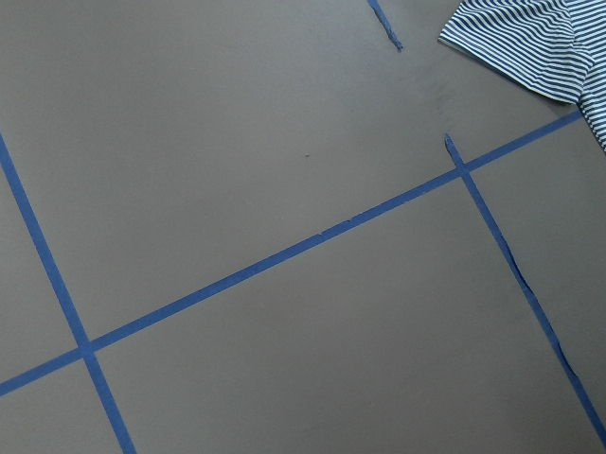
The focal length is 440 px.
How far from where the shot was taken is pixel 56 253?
1.307 feet

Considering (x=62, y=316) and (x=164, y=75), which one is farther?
(x=164, y=75)

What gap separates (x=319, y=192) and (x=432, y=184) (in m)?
0.12

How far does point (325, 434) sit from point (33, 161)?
37.0 cm

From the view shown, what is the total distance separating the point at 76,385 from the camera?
1.256 ft

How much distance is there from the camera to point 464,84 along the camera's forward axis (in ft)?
1.57

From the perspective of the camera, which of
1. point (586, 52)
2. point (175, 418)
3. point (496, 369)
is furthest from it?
point (586, 52)

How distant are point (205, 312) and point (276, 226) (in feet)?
0.34

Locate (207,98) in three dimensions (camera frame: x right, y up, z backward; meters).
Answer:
(-0.096, 0.131, -0.440)

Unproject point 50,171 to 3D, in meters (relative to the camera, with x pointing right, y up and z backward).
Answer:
(-0.235, 0.054, -0.409)

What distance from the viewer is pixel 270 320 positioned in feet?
1.35

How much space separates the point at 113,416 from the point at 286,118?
0.32 metres

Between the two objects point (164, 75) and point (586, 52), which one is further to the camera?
point (586, 52)

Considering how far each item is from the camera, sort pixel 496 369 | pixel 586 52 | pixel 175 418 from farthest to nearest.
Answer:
pixel 586 52 → pixel 496 369 → pixel 175 418

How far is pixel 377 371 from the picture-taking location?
1.370 feet

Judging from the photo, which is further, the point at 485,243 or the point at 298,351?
the point at 485,243

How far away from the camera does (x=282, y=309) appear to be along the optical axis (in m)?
0.42

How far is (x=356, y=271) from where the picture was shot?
0.43m

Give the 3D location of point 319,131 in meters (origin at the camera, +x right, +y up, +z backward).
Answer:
(0.016, 0.100, -0.450)

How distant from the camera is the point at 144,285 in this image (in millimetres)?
404

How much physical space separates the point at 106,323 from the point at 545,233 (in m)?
0.44

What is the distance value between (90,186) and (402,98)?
325mm

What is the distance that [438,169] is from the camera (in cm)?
45.9
